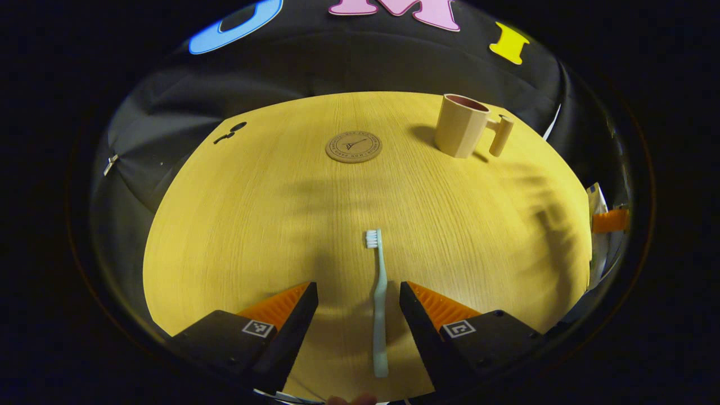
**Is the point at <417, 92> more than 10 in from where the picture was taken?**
yes

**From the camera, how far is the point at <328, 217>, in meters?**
The depth is 0.203 m.

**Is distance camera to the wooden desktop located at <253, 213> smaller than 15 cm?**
no

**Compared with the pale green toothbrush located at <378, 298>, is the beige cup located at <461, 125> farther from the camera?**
yes

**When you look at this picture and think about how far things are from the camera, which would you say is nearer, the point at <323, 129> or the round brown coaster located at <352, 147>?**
The closer one is the round brown coaster located at <352, 147>.

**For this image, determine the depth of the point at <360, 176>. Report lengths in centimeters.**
The point at <360, 176> sits about 24.1 cm away.

